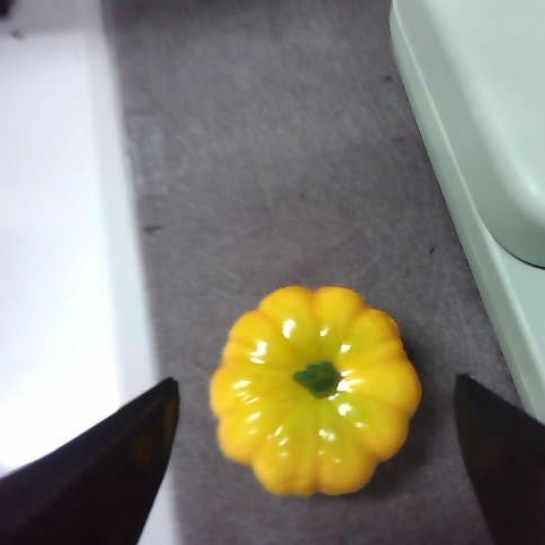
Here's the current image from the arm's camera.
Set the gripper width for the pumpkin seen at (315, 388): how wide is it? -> Approximately 75 millimetres
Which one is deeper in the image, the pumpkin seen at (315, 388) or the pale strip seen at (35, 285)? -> The pale strip
